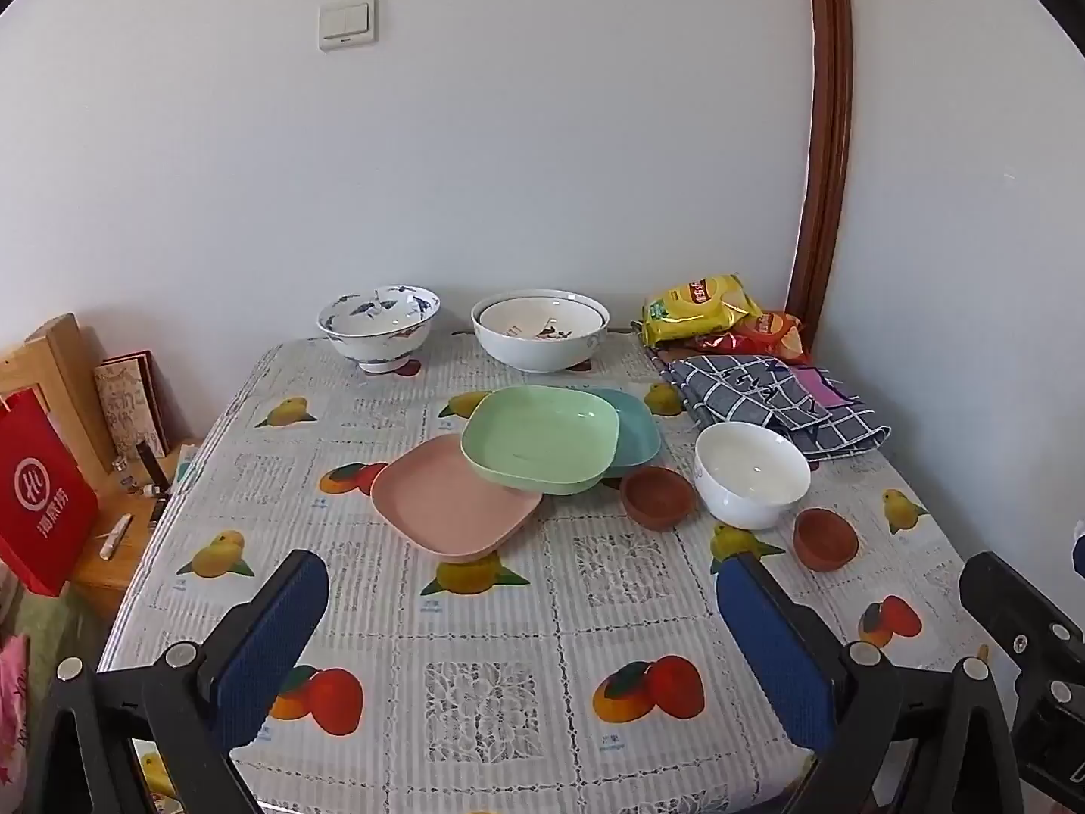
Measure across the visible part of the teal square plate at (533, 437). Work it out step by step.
Actual span ~ 14.5 cm
Edges: (467, 425), (615, 451)
Span in pixels = sqrt((615 - 467)**2 + (451 - 425)**2) = 150 px
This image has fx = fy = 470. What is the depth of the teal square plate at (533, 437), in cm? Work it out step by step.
Depth = focal length * actual span / span in pixels = 470 * 14.5 / 150 = 45.4 cm
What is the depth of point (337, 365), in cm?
65.5
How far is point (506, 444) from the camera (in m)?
0.462
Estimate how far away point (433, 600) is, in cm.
34.9
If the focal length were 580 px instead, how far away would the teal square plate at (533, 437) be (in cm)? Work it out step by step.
Depth = focal length * actual span / span in pixels = 580 * 14.5 / 150 = 56.1 cm
